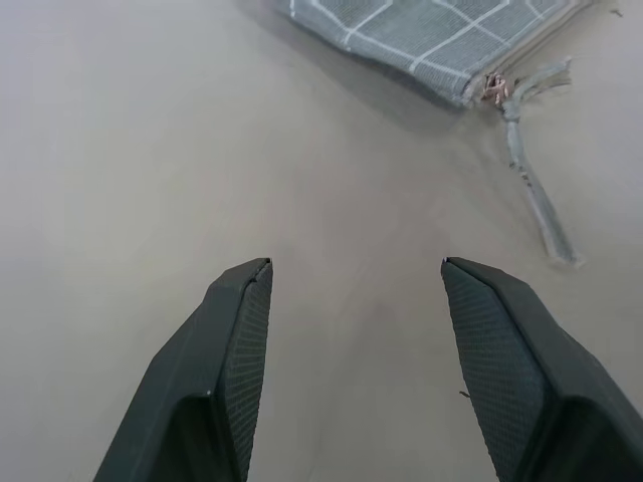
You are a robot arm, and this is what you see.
<question>Which is further off, the frayed strap located at (541, 206) or the point at (269, 261)?</question>
<answer>the frayed strap located at (541, 206)</answer>
<question>Along the viewing direction, how far away is the point at (326, 128)?</question>
<answer>15.6 centimetres</answer>
<question>What's the camera's distance to the point at (253, 28)?</question>
<answer>17.9 centimetres</answer>
